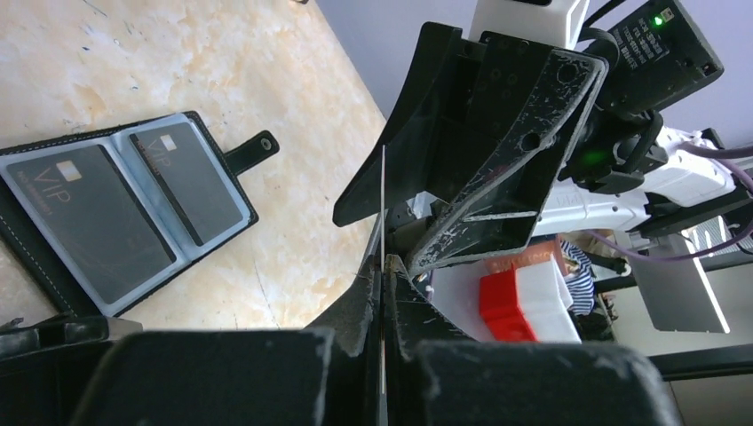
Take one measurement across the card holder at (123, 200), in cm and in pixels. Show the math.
Actual span ≈ 10.7 cm
Opposite edges: (126, 125), (158, 287)
Apparent span = sqrt((158 - 126)^2 + (287 - 125)^2) = 165 px
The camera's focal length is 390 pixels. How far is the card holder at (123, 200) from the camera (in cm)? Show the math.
Distance from the camera = focal length * actual span / apparent span = 390 * 10.7 / 165 = 25.3 cm
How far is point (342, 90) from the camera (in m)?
0.565
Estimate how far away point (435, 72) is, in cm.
20.3
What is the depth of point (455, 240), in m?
0.184
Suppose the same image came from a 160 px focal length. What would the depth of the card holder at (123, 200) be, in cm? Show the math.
Distance from the camera = focal length * actual span / apparent span = 160 * 10.7 / 165 = 10.4 cm
